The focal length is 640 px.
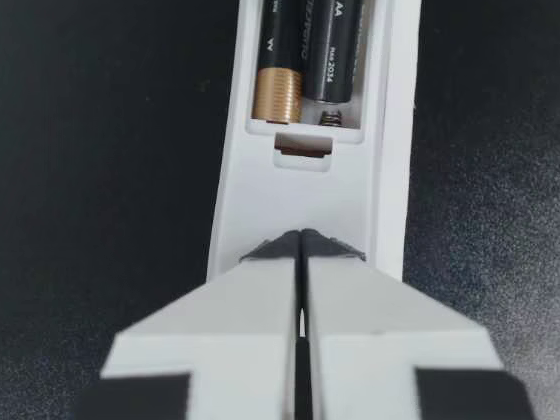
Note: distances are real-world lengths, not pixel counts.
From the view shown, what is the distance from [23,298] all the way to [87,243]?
0.085 ft

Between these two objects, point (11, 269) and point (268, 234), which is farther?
point (11, 269)

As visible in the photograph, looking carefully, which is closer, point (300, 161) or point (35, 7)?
point (300, 161)

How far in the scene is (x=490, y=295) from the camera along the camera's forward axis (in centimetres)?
19.8

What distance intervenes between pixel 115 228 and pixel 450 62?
121 mm

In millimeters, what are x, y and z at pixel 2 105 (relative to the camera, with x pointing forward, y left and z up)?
(210, 89, 34)

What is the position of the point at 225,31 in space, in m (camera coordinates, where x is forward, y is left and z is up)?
(0.211, 0.018, 0.059)

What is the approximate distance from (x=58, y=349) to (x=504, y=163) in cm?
15.2

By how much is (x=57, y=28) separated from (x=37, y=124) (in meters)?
0.033

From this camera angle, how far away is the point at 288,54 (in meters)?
0.184

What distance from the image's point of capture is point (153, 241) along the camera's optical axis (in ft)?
0.666

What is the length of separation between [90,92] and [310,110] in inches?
2.85

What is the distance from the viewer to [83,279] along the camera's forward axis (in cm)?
20.2

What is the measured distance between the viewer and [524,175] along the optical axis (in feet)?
0.664

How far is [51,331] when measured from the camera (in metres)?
0.201

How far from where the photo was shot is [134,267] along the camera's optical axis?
202mm

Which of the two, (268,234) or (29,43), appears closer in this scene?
(268,234)

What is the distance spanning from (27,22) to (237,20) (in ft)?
0.225

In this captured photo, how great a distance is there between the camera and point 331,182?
178 millimetres

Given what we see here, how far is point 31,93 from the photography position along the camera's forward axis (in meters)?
0.210

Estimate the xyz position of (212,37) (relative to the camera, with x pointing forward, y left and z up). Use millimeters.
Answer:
(211, 22, 57)
